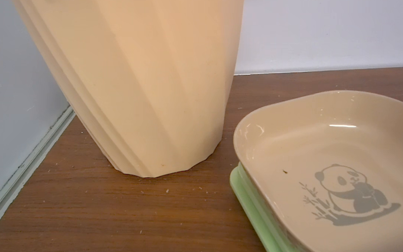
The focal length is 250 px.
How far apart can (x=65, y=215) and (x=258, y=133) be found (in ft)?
0.642

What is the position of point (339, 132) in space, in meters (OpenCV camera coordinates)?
(0.118, 0.007, 0.228)

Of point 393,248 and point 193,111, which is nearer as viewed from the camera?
point 393,248

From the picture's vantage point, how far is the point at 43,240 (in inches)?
8.21

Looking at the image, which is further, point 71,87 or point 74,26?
point 71,87

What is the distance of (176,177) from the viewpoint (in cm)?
25.8

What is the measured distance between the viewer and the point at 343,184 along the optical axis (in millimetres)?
195

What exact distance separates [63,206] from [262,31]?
376 mm

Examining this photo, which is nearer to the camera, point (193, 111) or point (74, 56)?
point (74, 56)

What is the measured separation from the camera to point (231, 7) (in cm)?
19.2

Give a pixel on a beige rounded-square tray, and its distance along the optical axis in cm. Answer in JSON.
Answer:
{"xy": [365, 184], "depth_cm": 19.4}

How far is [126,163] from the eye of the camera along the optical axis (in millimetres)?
246

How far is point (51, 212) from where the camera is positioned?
0.764 feet

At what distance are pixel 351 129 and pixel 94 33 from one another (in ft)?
0.709

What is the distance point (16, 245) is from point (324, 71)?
0.459 metres

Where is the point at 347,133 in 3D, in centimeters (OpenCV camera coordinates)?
(12.5, 0.7, 22.7)

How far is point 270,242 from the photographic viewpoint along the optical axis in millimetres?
176

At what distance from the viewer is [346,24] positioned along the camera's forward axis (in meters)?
0.422
